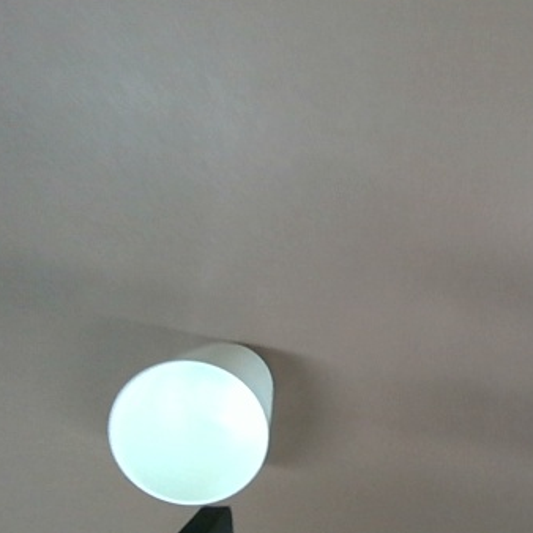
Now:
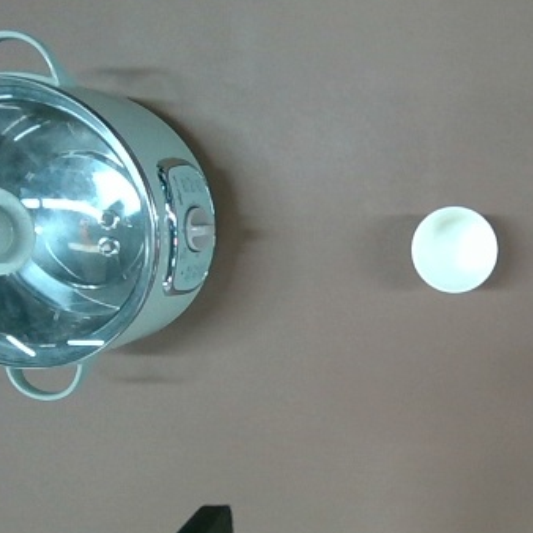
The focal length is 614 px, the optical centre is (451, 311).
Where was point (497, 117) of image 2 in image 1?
[332, 205]
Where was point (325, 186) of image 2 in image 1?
[16, 247]
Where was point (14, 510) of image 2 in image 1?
out of view
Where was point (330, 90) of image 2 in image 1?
[53, 89]
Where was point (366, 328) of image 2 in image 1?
[50, 487]
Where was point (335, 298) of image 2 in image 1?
[2, 430]
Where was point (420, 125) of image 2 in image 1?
[202, 186]
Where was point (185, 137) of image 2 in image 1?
out of view
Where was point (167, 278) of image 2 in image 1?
out of view
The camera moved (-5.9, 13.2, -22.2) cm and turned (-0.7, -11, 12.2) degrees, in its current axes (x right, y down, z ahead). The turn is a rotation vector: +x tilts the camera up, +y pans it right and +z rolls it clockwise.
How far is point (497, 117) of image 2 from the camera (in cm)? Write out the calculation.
In image 1: (332, 205)
Lens distortion: small
With the camera's turn undone = (332, 205) rotated by (0.7, 11, -12.2) degrees = (430, 214)
Disparity in y = 214 − 117 = 97 px
Pixels from centre = 214 − 311 = -97 px
Depth = (focal length × move down − pixels from centre × move ahead) / disparity = (614 × 13.2 − (-97) × (-22.2)) / 97 = (8104.8 − 2153.4) / 97 = 5951.4 / 97 = 61.4 cm
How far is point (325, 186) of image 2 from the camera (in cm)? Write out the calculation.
In image 1: (16, 247)
Lens distortion: too large to triangulate
Estimated depth ≈ 62.1 cm
